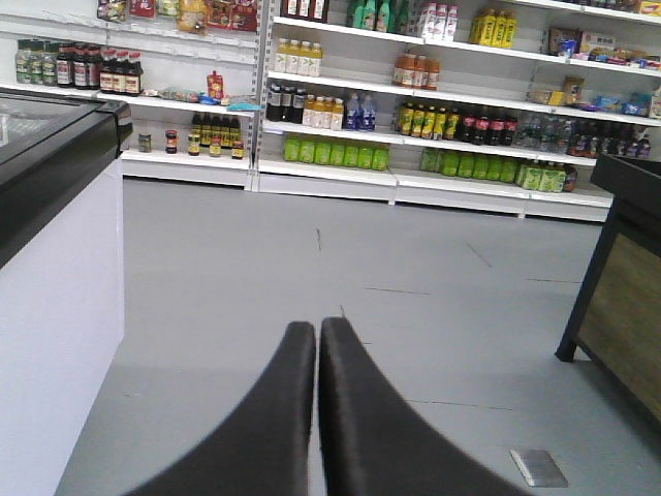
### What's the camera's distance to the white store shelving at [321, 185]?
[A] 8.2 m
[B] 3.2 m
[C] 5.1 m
[B]

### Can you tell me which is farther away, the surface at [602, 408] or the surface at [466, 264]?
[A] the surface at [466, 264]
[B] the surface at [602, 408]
[A]

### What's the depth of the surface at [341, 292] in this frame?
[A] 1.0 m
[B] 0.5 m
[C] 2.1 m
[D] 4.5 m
[C]

